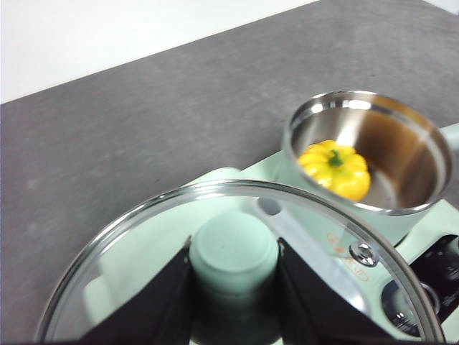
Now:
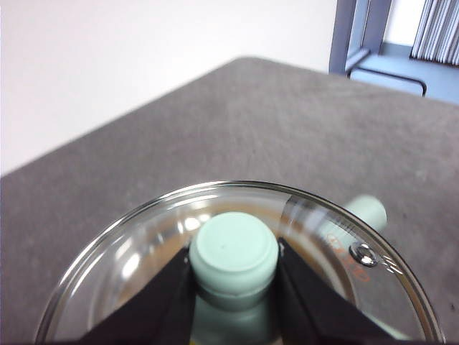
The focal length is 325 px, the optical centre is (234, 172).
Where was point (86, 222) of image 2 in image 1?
[233, 98]
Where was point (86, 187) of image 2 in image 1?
[232, 73]
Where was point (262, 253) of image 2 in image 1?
moved
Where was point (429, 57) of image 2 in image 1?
out of view
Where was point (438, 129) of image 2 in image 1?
out of view
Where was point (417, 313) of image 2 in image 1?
moved
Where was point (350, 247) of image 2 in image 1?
moved
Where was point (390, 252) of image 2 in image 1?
moved
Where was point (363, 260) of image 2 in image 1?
moved
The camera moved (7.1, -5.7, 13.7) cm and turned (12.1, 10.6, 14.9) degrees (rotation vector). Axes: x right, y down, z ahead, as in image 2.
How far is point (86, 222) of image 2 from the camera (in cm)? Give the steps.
Match in image 1: (233, 98)
Lens distortion: small
Corrected for the turn = (233, 98) rotated by (-12.1, -10.6, -14.9) degrees = (163, 177)
Disparity in x = 163 - 86 = 77 px
Pixels from centre = 163 - 234 = -71 px
Depth = (focal length · move right - pixels from centre · move ahead) / disparity = (325 · 7.1 - (-71) · 13.7) / 77 = (2307.5 - (-972.7)) / 77 = 3280.2 / 77 = 42.6 cm
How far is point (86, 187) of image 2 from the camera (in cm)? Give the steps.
Match in image 1: (232, 73)
Lens distortion: small
Corrected for the turn = (232, 73) rotated by (-12.1, -10.6, -14.9) degrees = (156, 154)
Disparity in x = 156 - 86 = 70 px
Pixels from centre = 156 - 234 = -78 px
Depth = (focal length · move right - pixels from centre · move ahead) / disparity = (325 · 7.1 - (-78) · 13.7) / 70 = (2307.5 - (-1068.6)) / 70 = 3376.1 / 70 = 48.2 cm
